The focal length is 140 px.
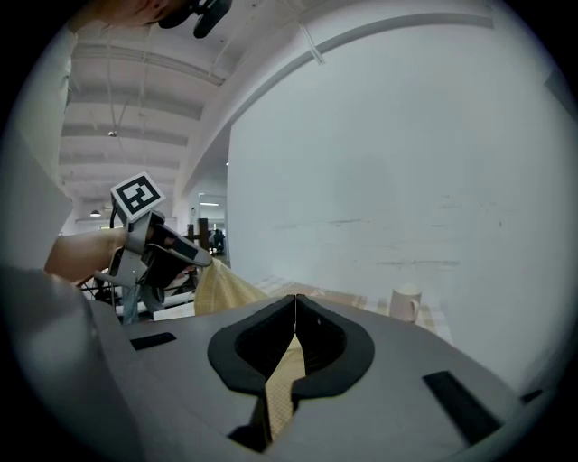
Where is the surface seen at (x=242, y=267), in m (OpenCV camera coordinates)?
(-0.396, 0.295, 0.991)

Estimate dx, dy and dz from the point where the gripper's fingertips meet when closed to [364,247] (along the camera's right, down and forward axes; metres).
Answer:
(0.259, 0.013, 0.349)

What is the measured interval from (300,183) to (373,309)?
584 millimetres

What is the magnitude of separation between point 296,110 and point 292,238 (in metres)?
0.71

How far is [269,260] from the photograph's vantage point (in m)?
0.78

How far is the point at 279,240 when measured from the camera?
0.72m

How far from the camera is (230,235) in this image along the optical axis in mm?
1103

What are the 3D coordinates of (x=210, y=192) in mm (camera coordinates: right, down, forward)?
(-2663, -1174, 3902)

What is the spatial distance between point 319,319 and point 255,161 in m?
0.97

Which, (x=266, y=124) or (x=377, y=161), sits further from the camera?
(x=266, y=124)

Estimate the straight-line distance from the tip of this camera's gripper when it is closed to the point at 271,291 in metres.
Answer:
0.52

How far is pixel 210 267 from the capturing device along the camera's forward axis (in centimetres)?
22.2

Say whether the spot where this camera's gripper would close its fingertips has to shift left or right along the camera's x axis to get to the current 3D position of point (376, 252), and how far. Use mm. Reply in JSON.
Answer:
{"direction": "right", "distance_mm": 291}

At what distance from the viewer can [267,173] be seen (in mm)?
770

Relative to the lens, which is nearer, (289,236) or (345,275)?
(345,275)

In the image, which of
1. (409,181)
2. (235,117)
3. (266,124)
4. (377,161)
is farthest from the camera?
(235,117)

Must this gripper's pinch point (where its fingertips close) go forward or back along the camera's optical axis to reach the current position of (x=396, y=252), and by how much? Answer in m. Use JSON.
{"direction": "forward", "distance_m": 0.279}

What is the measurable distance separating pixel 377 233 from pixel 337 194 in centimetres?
20.8

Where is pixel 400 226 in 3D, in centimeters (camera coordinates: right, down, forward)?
(34.4, -0.8, 37.7)

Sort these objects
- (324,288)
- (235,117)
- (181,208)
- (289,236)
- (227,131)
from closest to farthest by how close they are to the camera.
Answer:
(324,288) < (289,236) < (235,117) < (227,131) < (181,208)

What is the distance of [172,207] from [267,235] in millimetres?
5725

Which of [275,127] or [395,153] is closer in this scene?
[395,153]

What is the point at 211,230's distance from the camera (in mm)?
4384

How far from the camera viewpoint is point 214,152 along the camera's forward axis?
5.280 feet

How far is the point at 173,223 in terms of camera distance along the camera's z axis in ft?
13.49

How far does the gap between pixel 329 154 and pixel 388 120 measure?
27.1 centimetres

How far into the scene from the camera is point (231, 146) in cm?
110.3
